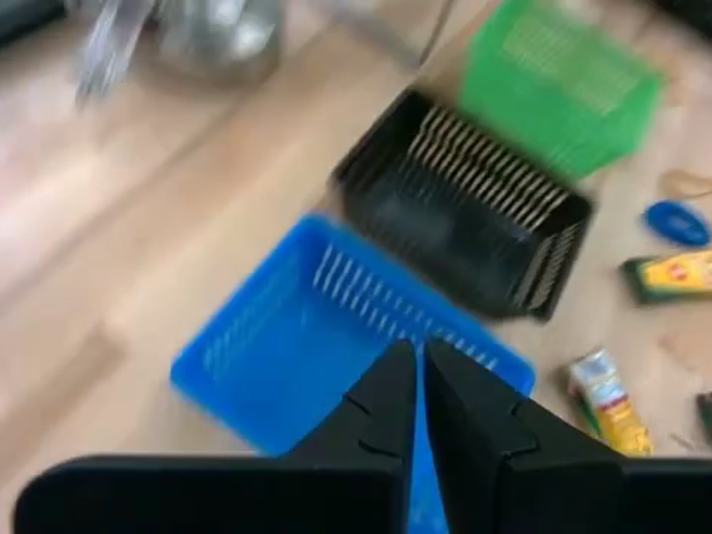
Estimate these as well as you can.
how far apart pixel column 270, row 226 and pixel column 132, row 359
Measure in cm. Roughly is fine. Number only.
12
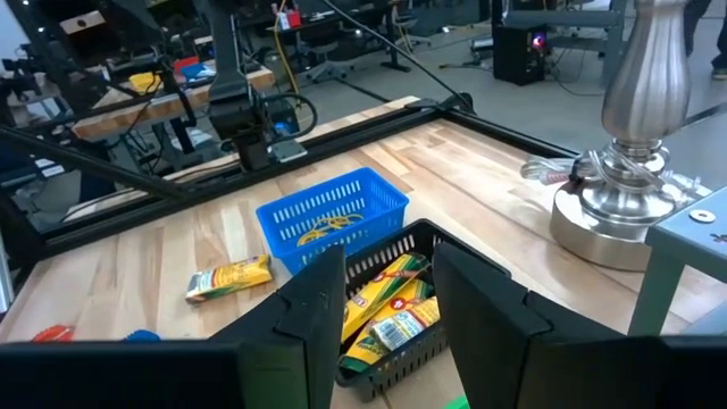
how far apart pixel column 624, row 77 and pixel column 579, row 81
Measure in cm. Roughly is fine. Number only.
327
